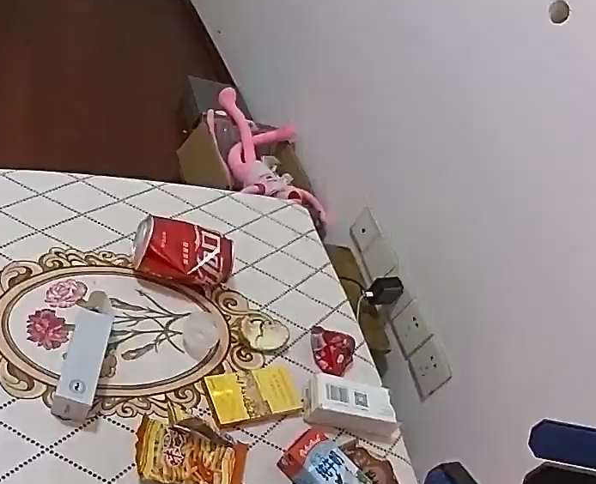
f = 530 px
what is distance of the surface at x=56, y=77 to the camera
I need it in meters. ~1.609 meters
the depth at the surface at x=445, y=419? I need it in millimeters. ~938 millimeters
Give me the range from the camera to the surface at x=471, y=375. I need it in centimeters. ~90.9 centimeters
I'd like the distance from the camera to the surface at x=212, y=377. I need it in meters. ~0.519 meters
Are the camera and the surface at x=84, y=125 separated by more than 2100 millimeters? nope
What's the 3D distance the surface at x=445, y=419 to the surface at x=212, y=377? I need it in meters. ~0.593 meters
